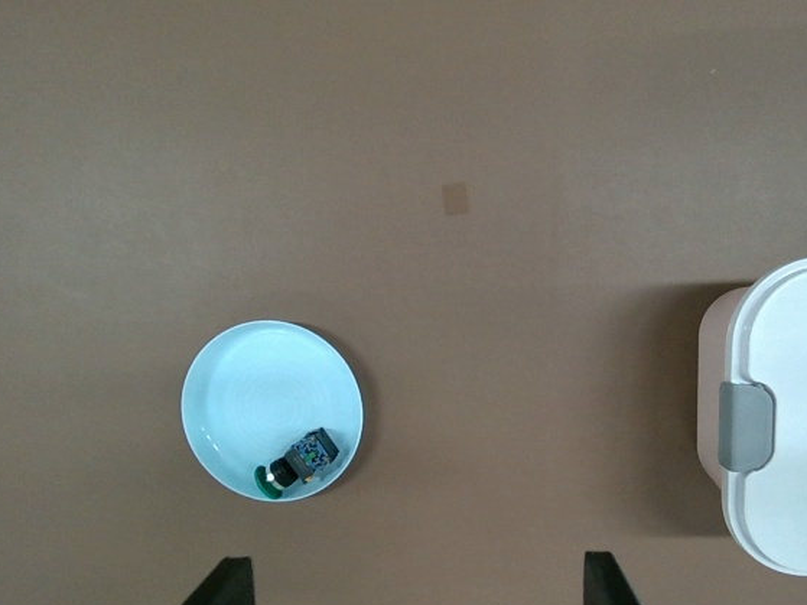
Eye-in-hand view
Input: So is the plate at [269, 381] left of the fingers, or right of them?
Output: Left
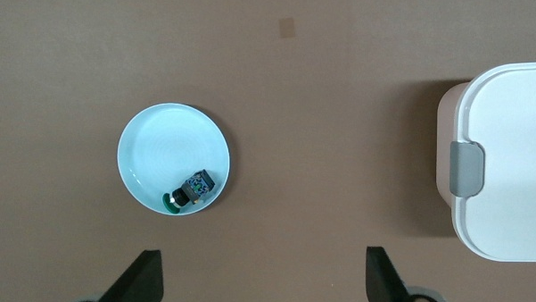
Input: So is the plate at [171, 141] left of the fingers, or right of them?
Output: Left
